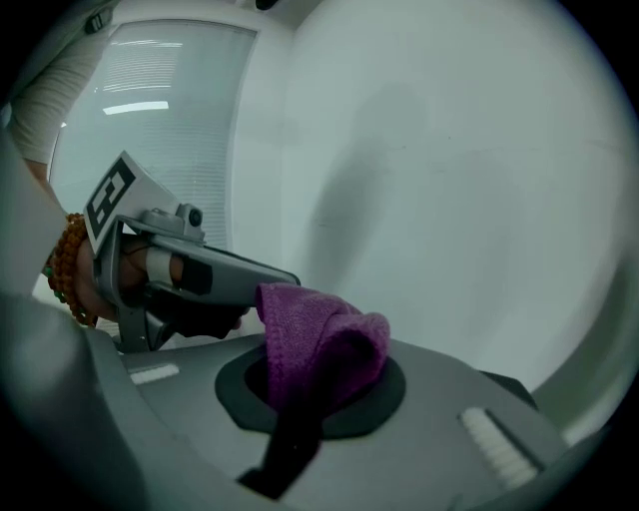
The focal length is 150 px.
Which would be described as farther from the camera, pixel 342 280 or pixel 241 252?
pixel 241 252

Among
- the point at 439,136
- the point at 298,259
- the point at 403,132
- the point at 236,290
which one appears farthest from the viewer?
the point at 298,259

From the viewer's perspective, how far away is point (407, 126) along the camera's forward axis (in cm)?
27.4

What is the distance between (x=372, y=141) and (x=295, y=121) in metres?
0.553

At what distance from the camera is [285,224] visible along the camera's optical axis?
32.48 inches

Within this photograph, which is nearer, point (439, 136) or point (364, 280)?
point (439, 136)

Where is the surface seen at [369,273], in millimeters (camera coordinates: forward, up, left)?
(427, -57, -149)

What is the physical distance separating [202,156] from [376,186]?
2.954 feet

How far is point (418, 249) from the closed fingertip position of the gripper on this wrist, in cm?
31.9

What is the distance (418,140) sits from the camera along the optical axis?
0.265m

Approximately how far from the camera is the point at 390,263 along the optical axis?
0.370 m

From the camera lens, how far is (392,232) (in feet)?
1.174

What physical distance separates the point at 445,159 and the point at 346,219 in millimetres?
314

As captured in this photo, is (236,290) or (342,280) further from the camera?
(342,280)

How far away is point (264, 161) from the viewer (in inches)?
31.37

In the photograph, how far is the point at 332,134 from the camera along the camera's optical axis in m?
0.466

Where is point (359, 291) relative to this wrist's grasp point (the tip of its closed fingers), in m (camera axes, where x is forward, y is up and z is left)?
(0.355, -0.067, -0.137)

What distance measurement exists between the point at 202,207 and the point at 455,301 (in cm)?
108.6

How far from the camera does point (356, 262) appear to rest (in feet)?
1.510

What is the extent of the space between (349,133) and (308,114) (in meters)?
0.332

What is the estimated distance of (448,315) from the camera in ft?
0.841

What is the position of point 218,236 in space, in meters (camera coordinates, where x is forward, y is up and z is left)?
(0.759, 0.105, 0.572)

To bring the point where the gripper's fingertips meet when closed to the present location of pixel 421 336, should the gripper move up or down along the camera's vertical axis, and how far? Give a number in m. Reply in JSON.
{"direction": "down", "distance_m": 0.153}

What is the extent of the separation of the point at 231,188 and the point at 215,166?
159mm

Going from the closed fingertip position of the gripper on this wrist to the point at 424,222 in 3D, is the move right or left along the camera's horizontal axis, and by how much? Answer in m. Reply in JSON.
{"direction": "right", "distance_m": 0.243}

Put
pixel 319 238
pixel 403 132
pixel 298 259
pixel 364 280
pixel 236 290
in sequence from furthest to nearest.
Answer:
1. pixel 298 259
2. pixel 319 238
3. pixel 364 280
4. pixel 403 132
5. pixel 236 290

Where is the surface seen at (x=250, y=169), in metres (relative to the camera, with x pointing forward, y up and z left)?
(0.767, 0.500, 0.403)
